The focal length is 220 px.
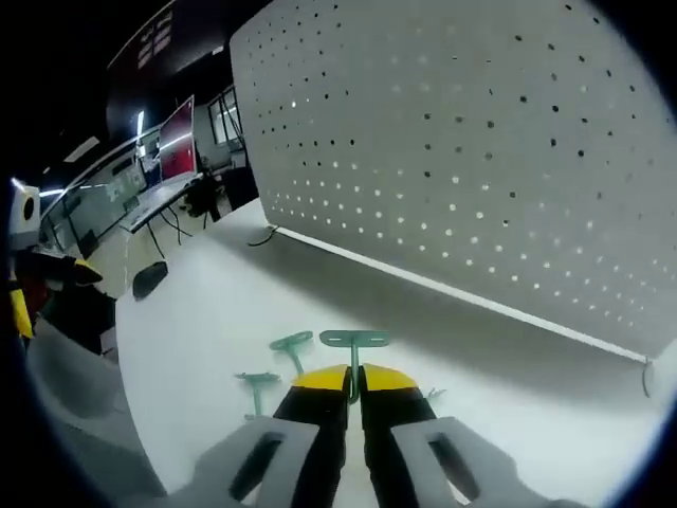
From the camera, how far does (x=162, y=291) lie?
294 mm

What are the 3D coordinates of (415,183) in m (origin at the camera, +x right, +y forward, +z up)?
(0.057, 0.188, 0.069)

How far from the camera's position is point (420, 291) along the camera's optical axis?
243 millimetres

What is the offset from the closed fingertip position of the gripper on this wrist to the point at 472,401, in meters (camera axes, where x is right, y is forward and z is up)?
(0.088, 0.010, -0.062)

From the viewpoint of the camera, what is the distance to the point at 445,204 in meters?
0.182

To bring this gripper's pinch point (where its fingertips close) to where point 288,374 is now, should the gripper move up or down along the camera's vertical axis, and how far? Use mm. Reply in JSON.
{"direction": "down", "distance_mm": 50}

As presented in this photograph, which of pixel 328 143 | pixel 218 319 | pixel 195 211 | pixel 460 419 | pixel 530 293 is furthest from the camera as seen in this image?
pixel 195 211

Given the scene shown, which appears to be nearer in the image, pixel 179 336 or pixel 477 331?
pixel 477 331

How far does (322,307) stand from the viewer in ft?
0.797

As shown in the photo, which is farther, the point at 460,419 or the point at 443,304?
the point at 443,304

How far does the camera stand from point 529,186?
12.4cm

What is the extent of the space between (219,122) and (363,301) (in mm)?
5959

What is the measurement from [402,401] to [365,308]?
0.544 ft

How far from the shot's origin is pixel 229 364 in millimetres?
189

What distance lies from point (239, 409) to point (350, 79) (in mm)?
317

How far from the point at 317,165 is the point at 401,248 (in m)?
0.136

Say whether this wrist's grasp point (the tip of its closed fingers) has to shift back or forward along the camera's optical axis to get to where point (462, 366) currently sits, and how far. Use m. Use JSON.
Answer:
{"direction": "forward", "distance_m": 0.038}

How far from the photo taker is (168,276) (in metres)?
0.327

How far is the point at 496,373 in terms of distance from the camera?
0.151 meters

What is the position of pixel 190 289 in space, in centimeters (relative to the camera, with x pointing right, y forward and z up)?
(-25.9, 29.0, -4.7)

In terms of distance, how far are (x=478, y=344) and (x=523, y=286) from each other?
2.82 inches

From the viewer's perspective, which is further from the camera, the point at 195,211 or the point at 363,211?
the point at 195,211

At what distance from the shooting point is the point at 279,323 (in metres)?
0.230

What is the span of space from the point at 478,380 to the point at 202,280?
1.281ft

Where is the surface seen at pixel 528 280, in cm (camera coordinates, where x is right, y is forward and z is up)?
(16.7, 16.3, -2.0)

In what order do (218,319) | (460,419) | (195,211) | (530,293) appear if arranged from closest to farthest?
(460,419)
(530,293)
(218,319)
(195,211)

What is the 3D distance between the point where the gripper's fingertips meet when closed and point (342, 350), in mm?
78
